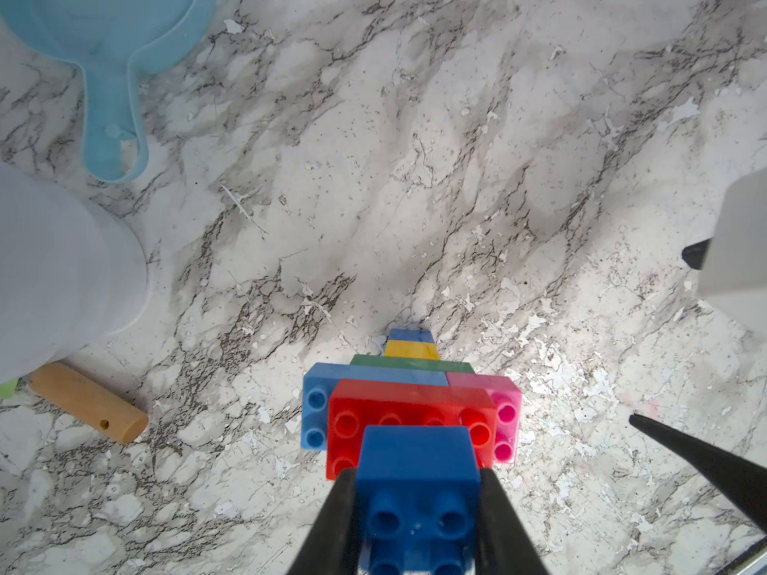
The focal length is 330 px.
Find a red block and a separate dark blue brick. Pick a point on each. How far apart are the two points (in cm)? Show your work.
Red block: at (364, 402), depth: about 10.7 cm
Separate dark blue brick: at (419, 472), depth: about 7.4 cm
Offset across the image: about 1.8 cm
Depth offset = 10.7 - 7.4 = 3.3 cm
Distance = sqrt(offset across the image^2 + depth offset^2) = sqrt(1.8^2 + 3.3^2) = 3.8 cm
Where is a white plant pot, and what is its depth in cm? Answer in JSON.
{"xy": [56, 262], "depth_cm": 17.0}
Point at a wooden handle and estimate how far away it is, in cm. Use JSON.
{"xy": [60, 383], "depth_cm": 23.5}
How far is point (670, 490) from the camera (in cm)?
27.7
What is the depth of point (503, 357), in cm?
26.2
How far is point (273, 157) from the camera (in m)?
0.24
